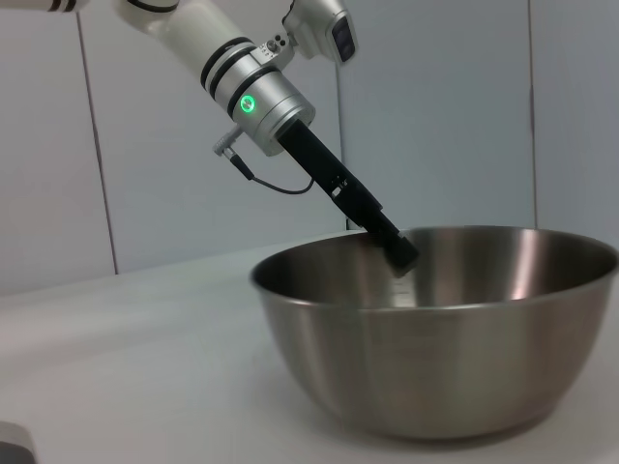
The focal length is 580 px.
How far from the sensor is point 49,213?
2.617ft

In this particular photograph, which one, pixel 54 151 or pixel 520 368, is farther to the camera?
pixel 54 151

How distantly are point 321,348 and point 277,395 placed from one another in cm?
10.4

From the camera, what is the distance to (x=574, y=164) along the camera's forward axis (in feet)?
2.152

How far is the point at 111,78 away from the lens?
80.8 centimetres

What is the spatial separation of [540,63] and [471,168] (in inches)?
6.49

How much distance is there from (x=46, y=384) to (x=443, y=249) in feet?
1.064

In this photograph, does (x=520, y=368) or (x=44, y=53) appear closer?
(x=520, y=368)

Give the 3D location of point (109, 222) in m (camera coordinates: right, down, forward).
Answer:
(-0.293, -0.015, 0.837)

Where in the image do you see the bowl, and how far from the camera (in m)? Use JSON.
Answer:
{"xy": [445, 338], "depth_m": 0.281}

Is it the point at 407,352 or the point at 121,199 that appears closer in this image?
the point at 407,352

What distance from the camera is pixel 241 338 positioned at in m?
0.523

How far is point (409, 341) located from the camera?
28.5 cm

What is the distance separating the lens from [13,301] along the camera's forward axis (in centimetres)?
74.2

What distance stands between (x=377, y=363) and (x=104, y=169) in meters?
0.638

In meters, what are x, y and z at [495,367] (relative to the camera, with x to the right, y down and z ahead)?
(0.088, 0.066, 0.288)

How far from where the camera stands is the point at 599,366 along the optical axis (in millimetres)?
405

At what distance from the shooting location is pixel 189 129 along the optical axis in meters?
0.870
